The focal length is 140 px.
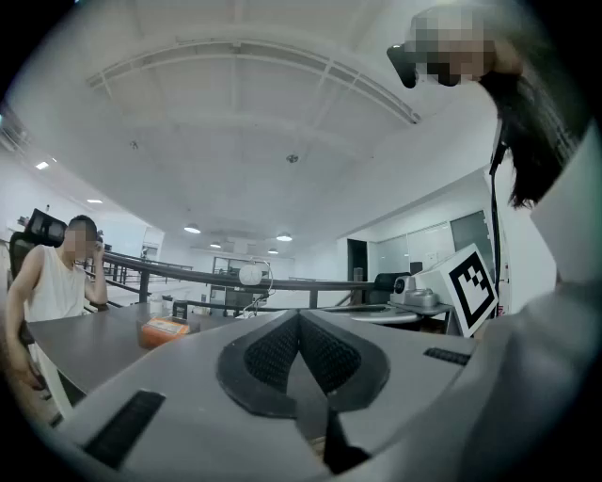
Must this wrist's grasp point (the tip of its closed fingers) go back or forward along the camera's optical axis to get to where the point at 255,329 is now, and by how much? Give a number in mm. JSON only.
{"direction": "back", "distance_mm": 39}

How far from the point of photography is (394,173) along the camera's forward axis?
219.7 cm

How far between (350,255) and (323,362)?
169.95 inches

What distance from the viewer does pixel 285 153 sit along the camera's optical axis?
2777 mm

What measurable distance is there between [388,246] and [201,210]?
6320mm

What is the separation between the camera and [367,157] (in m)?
2.734

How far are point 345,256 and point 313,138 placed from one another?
310.8 cm

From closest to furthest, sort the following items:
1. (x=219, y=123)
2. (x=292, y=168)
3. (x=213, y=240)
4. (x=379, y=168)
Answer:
(x=219, y=123) < (x=379, y=168) < (x=292, y=168) < (x=213, y=240)

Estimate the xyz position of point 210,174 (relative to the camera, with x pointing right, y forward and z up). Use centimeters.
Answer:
(-230.7, 312.3, 171.8)

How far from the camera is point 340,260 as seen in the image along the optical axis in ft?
13.118

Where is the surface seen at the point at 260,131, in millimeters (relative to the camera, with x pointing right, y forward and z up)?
(-745, 2239, 2073)

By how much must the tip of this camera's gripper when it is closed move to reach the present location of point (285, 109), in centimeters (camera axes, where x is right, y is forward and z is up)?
(-24.2, 174.9, 224.2)

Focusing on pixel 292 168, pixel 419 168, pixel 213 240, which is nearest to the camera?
pixel 419 168

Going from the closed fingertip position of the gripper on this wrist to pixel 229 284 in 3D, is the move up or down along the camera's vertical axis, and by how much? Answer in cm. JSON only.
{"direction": "down", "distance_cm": 26.2}

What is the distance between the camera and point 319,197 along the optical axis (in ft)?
13.618

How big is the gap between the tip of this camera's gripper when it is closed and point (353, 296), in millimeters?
3038

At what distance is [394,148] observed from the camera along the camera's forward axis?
2.174 m

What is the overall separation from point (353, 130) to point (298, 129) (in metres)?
1.016

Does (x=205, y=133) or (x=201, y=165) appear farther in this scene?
(x=201, y=165)

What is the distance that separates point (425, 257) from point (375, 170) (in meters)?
2.483

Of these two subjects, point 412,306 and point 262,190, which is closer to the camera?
point 412,306

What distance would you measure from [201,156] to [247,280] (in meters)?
3.473

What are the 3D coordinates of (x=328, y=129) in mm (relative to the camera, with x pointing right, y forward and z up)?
(538, 2198, 2060)

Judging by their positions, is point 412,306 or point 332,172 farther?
point 332,172

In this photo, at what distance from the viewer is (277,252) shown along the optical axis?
615.4 centimetres

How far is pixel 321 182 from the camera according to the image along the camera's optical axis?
3.601m

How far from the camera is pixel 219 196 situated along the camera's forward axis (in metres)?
3.855
